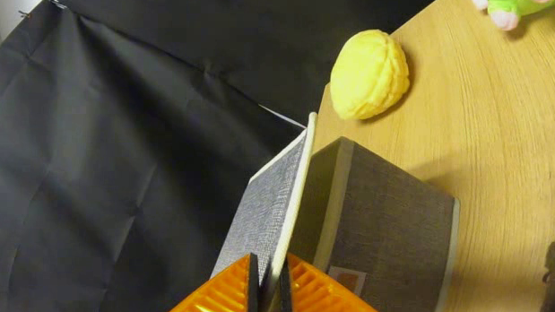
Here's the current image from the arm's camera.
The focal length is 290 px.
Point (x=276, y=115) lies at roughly 1.08 m from the camera.
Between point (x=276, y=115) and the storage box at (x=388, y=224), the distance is 0.89 m.
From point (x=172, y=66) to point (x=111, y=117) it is 0.30 m.
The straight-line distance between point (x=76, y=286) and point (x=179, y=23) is 1.15 m.
